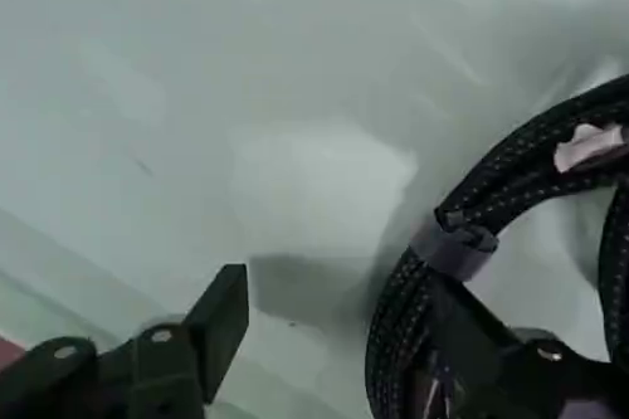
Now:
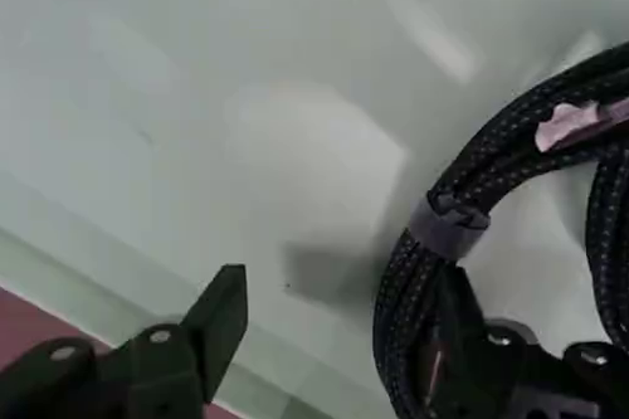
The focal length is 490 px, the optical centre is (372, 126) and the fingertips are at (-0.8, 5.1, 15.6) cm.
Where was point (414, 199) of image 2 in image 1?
[419, 218]
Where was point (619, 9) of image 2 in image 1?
out of view
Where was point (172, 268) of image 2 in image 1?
[155, 297]
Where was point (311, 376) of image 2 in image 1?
[296, 405]
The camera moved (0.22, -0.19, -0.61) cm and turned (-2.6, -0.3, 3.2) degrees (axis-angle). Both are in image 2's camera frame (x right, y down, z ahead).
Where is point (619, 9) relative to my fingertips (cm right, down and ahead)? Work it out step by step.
In image 1: out of view, so can't triangulate
Depth ≈ 15.7 cm
Right of the camera = (x - centre x) * depth / focal length = (619 - 372) * 15.7 / 490 = 7.9 cm
Down from the camera = (y - centre y) * depth / focal length = (9 - 126) * 15.7 / 490 = -3.7 cm
From the fingertips = (right, down, depth) - fingertips = (7.9, -3.7, 15.7) - (-0.8, 5.1, 15.6) = (8.7, -8.8, 0.1) cm
If I closed now, would that point be between the fingertips? no
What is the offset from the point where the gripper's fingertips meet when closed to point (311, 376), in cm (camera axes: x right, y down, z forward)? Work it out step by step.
In image 1: (296, 405)
Lens distortion: small
Corrected for the turn = (296, 405) rotated by (2.6, 0.3, -3.2) degrees = (315, 380)
Parallax in x = 315 - 311 = 4 px, too small to triangulate
Depth ≈ 18.6 cm
Right of the camera = (x - centre x) * depth / focal length = (311 - 372) * 18.6 / 490 = -2.3 cm
Down from the camera = (y - centre y) * depth / focal length = (376 - 126) * 18.6 / 490 = 9.5 cm
From the fingertips = (right, down, depth) - fingertips = (-2.3, 9.5, 18.6) - (-0.8, 5.1, 15.6) = (-1.5, 4.4, 3.0) cm
If I closed now, would that point be between the fingertips? no
